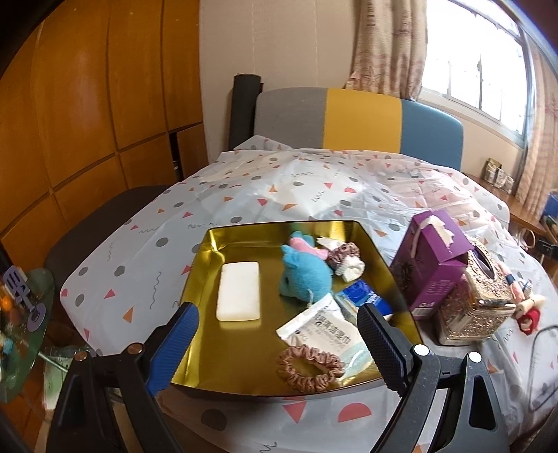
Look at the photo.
1. I want the one farther from the camera, the surface at [280, 370] or the surface at [377, 148].
the surface at [377, 148]
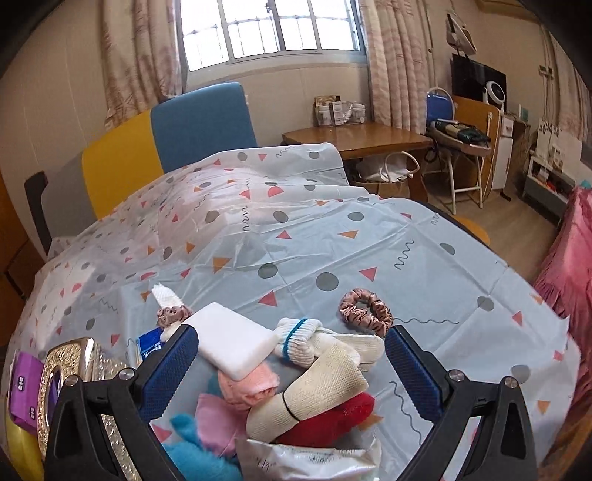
2. I want the one farther from the camera, the surface at [351, 399] or the surface at [269, 268].
the surface at [269, 268]
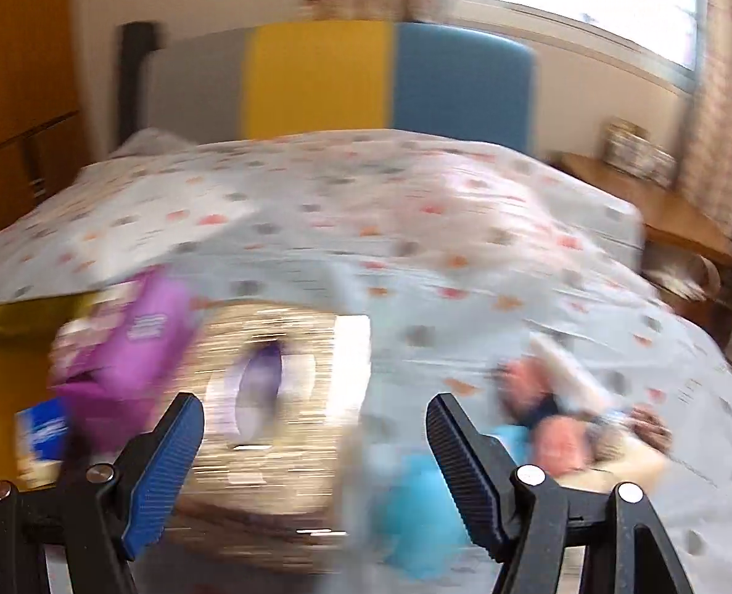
3. I want the one farther from the camera, the surface at [22, 251] or the surface at [23, 133].
the surface at [23, 133]
